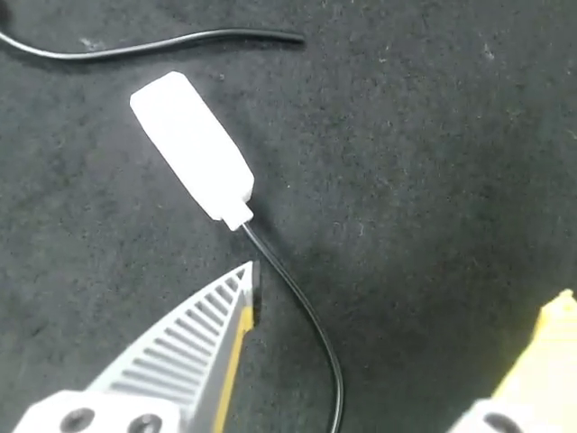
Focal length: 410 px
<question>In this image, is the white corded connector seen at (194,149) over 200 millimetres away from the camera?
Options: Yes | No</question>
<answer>No</answer>
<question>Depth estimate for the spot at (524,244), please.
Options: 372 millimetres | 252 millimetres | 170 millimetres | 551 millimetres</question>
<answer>170 millimetres</answer>
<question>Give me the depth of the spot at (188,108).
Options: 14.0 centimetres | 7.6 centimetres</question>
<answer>14.0 centimetres</answer>
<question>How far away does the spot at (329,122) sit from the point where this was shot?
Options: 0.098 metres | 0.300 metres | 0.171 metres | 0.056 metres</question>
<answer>0.171 metres</answer>
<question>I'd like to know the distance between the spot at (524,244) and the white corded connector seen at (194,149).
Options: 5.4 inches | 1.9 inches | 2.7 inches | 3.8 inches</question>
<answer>5.4 inches</answer>
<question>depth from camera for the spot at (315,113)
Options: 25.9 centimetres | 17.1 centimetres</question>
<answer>17.1 centimetres</answer>
